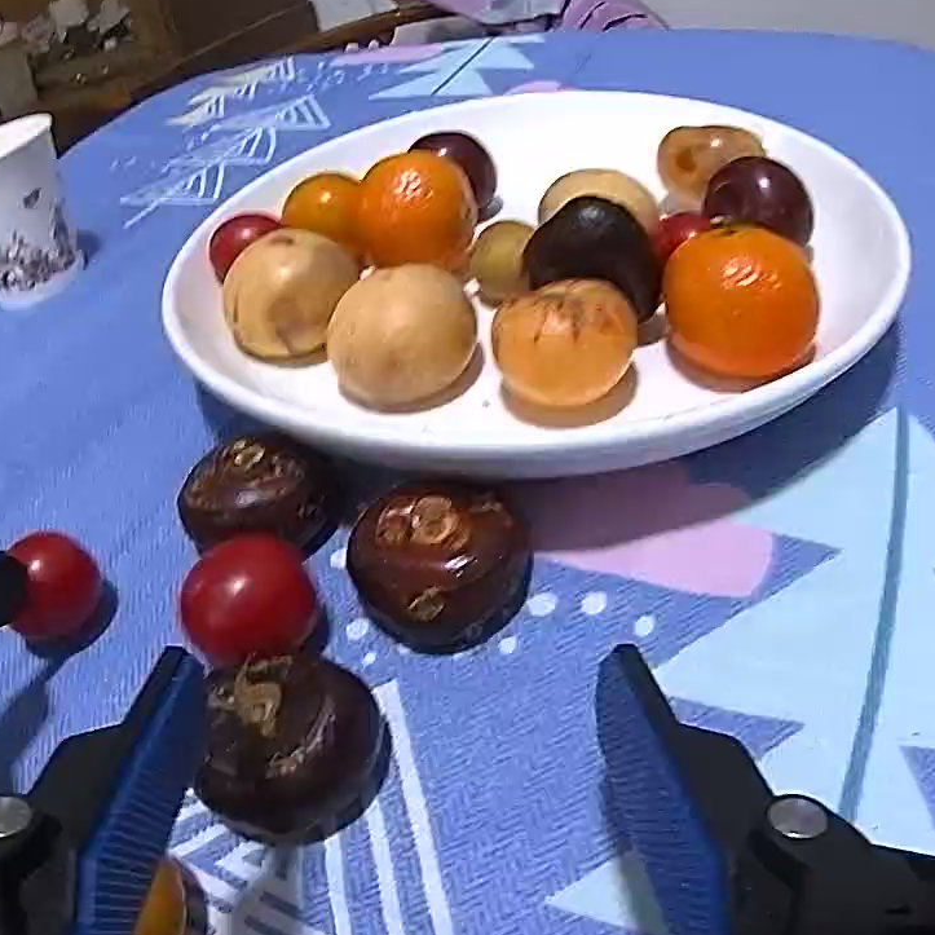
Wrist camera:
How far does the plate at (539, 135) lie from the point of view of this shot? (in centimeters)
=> 34.5 centimeters
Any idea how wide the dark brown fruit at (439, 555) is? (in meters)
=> 0.041 meters
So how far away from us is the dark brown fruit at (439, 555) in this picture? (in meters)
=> 0.174 meters
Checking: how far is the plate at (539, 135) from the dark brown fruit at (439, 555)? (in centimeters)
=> 24.9 centimeters
